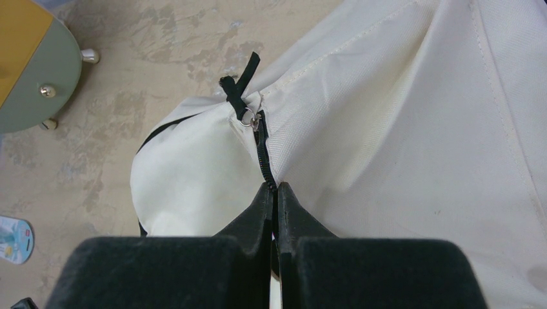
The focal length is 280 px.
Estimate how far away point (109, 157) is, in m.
0.465
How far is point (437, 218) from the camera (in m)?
0.273
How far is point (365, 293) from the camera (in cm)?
3.1
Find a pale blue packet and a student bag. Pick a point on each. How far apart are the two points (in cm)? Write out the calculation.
Pale blue packet: pixel (13, 239), depth ≈ 52.7 cm
Student bag: pixel (400, 128), depth ≈ 27.8 cm
Offset across the image ≈ 65.1 cm
Depth offset = 52.7 − 27.8 = 24.9 cm
Distance = √(offset across the image² + depth offset²) = √(65.1² + 24.9²) = 69.7 cm
